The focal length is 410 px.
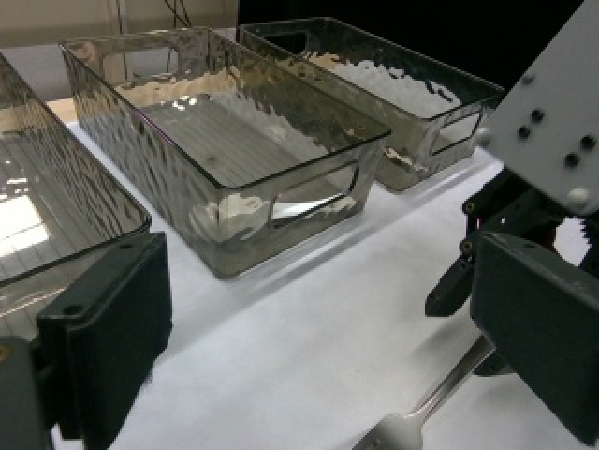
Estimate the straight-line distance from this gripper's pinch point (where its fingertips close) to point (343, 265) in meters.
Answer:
0.189

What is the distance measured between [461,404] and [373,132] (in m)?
0.198

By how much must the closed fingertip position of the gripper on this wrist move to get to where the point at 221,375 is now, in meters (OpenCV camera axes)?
(-0.049, 0.075, 0.106)

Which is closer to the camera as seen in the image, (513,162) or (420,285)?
(513,162)

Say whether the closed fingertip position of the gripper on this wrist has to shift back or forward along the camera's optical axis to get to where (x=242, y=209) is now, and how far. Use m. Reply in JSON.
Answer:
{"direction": "forward", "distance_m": 0.124}

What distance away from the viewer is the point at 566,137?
150 millimetres

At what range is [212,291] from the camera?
262mm

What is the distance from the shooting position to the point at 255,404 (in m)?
0.211

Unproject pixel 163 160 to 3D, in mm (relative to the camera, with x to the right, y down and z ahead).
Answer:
(-90, -43, 267)

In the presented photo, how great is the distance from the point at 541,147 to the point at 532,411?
15.9cm

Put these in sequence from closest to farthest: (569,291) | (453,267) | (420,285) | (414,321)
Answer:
(569,291), (453,267), (414,321), (420,285)

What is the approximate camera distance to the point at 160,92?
1.439 ft

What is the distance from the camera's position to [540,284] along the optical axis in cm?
7.8

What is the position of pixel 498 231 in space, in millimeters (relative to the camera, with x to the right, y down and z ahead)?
(104, 3, 213)

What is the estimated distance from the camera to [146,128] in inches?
10.62

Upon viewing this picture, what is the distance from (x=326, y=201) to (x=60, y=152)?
0.188 meters

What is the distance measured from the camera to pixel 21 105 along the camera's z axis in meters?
0.316

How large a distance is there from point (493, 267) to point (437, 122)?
0.921ft

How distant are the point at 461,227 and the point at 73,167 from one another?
306 millimetres

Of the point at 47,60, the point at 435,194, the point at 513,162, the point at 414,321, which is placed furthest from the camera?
the point at 47,60

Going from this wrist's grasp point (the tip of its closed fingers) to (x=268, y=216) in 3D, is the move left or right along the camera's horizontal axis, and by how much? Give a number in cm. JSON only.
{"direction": "left", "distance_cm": 2.7}

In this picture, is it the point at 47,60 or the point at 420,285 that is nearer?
the point at 420,285

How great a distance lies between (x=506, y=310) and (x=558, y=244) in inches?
12.86

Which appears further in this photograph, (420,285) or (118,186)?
(420,285)

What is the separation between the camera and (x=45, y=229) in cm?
27.6

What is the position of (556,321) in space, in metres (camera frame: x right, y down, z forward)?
(0.047, 0.017, 0.074)

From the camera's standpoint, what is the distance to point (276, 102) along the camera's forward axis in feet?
1.292
